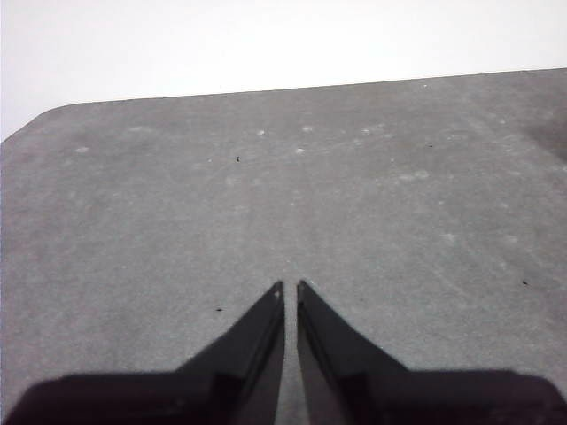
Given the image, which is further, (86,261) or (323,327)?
(86,261)

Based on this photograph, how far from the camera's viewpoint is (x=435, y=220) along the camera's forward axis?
35.9cm

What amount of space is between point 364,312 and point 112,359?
0.166m

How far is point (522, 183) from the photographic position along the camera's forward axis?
1.319ft

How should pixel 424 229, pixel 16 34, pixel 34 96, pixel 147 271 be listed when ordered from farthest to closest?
pixel 34 96, pixel 16 34, pixel 424 229, pixel 147 271

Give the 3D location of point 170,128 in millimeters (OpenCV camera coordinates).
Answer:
(-173, -122, 582)

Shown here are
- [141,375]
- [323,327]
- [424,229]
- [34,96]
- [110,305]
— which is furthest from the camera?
[34,96]

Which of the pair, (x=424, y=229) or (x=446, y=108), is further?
(x=446, y=108)

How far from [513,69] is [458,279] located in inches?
23.28

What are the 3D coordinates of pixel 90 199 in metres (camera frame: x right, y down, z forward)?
(-0.208, -0.014, 0.423)

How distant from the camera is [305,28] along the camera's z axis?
0.662 m

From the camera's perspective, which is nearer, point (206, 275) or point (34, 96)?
point (206, 275)

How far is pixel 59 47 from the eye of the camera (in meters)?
0.652

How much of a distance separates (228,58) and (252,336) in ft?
2.169

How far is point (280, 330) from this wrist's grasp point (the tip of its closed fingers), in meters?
0.023

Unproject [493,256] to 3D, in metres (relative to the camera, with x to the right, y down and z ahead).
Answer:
(0.159, 0.034, 0.315)

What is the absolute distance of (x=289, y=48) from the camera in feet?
2.222

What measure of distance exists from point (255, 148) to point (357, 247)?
23.3cm

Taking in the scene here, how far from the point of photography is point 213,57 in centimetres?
67.7

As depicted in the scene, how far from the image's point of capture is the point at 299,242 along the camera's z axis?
0.343 m

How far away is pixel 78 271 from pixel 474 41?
69.5 centimetres

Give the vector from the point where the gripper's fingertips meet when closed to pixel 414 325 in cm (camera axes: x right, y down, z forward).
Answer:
(8.1, 4.7, 13.1)

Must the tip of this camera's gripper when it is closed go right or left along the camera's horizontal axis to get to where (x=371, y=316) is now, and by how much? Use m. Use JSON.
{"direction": "right", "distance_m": 0.055}

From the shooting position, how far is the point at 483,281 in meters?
0.293

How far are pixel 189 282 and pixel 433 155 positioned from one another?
0.312 meters

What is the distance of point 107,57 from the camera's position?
666 millimetres

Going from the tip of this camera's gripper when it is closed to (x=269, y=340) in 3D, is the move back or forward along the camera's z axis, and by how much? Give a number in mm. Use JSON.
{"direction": "back", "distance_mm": 38}
